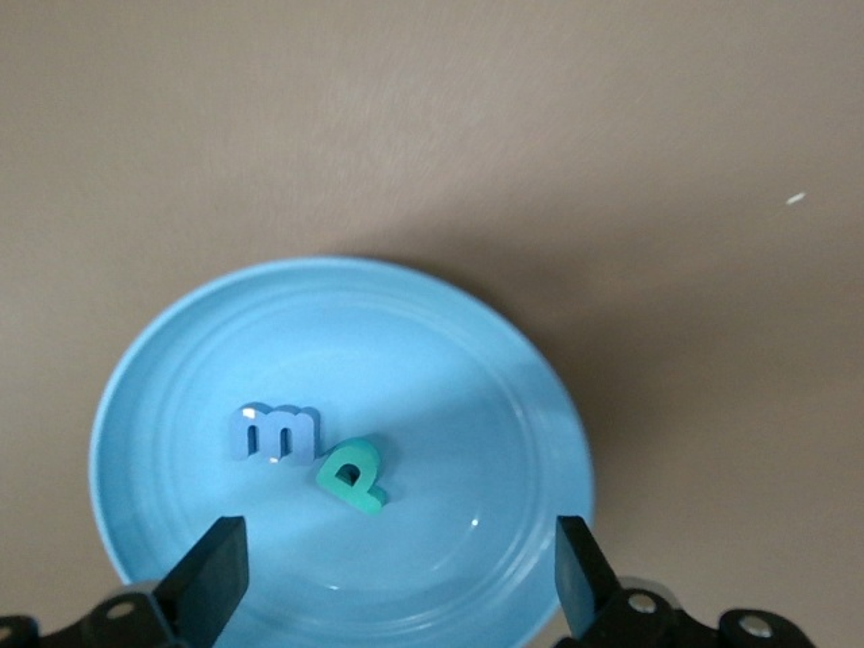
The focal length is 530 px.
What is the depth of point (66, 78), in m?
0.192
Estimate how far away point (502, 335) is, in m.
0.189
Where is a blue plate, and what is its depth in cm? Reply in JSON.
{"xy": [447, 351], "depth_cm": 20.2}
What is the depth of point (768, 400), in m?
0.215
